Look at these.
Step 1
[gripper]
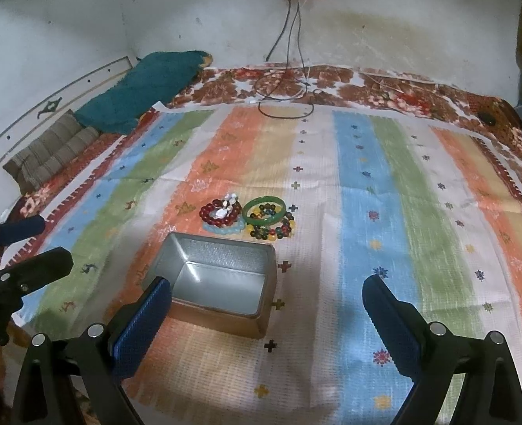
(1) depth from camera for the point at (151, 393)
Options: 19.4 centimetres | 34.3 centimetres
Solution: 19.4 centimetres
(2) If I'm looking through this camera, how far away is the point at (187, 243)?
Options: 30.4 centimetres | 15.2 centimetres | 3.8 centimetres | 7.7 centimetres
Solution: 30.4 centimetres
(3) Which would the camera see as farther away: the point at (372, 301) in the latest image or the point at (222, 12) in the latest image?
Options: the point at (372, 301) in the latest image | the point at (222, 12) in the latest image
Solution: the point at (222, 12) in the latest image
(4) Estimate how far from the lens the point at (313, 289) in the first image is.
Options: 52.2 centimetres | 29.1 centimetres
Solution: 29.1 centimetres
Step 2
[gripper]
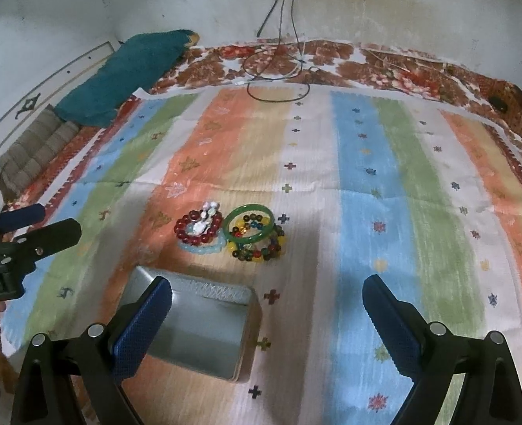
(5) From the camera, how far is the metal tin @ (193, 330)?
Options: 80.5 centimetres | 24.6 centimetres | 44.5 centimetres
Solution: 24.6 centimetres
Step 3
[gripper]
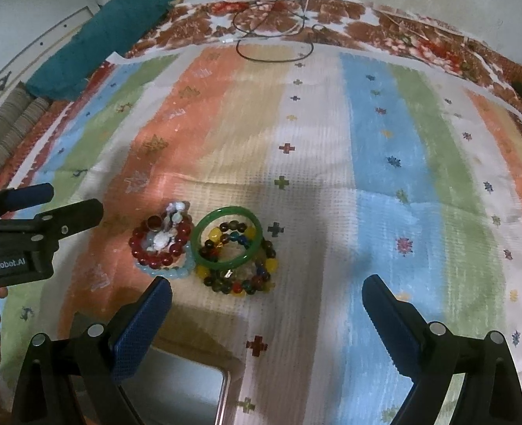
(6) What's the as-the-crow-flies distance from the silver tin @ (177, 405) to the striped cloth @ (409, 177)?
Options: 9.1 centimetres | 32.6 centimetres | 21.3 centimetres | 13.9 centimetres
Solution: 32.6 centimetres
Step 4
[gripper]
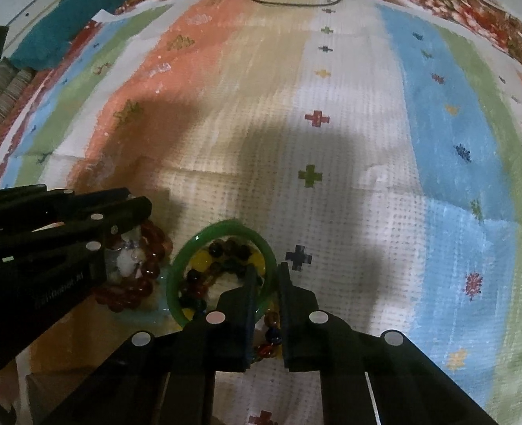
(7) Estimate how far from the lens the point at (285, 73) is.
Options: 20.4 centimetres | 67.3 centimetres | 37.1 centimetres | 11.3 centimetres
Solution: 20.4 centimetres
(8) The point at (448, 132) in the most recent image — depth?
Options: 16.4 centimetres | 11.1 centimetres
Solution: 16.4 centimetres
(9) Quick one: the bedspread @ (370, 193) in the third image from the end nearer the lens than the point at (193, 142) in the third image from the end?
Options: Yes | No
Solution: Yes
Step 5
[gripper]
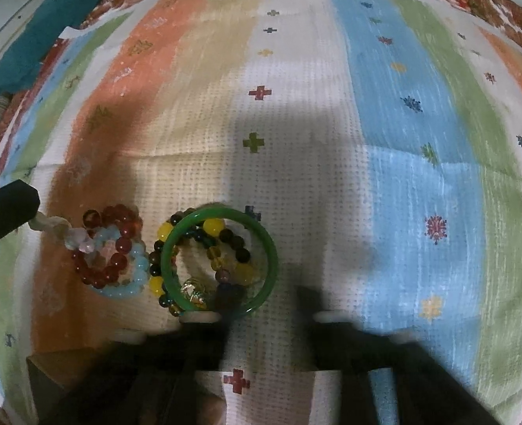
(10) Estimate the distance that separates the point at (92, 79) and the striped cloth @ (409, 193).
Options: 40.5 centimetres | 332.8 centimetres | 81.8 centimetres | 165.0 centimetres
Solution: 40.5 centimetres
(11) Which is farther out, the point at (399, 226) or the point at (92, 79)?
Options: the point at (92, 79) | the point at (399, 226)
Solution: the point at (92, 79)
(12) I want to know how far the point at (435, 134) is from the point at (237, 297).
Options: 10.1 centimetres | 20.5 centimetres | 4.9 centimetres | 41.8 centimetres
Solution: 20.5 centimetres
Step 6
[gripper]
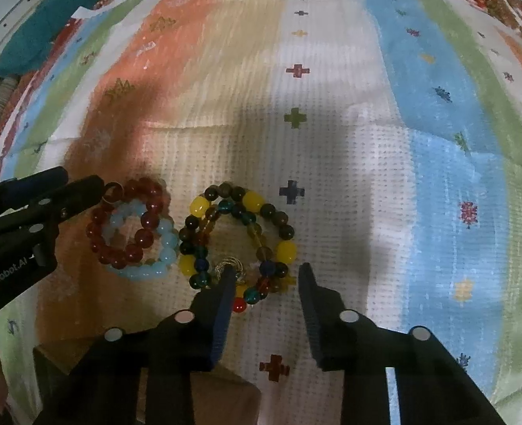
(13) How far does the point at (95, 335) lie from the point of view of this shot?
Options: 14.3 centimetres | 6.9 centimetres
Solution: 14.3 centimetres
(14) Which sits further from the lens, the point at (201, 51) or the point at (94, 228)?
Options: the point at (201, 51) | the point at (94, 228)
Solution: the point at (201, 51)
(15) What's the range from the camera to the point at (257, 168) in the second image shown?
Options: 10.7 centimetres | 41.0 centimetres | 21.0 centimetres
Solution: 41.0 centimetres
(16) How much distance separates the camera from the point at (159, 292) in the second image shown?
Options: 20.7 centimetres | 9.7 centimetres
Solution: 9.7 centimetres
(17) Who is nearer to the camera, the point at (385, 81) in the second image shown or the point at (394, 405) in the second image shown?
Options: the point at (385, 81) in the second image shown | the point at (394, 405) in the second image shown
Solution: the point at (394, 405) in the second image shown
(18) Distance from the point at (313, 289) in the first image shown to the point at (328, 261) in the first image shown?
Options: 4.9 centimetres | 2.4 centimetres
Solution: 4.9 centimetres
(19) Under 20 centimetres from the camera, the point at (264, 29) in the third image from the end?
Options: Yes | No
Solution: No
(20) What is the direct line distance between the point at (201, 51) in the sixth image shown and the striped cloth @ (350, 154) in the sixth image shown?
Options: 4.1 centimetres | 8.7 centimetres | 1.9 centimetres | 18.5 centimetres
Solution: 18.5 centimetres
